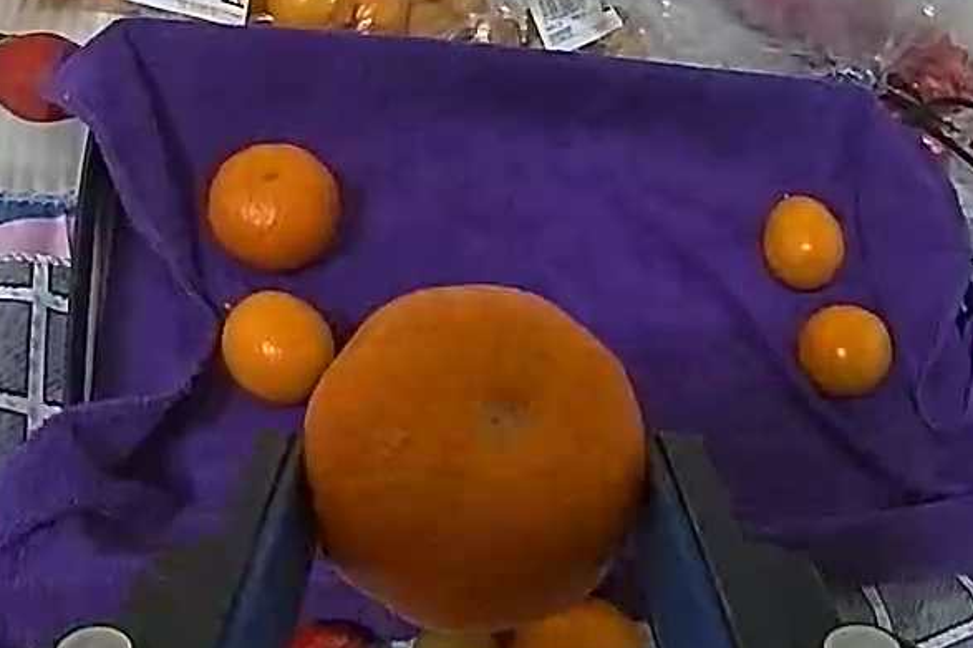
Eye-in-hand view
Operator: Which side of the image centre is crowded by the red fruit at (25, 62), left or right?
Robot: left
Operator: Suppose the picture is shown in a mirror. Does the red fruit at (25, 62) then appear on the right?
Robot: yes
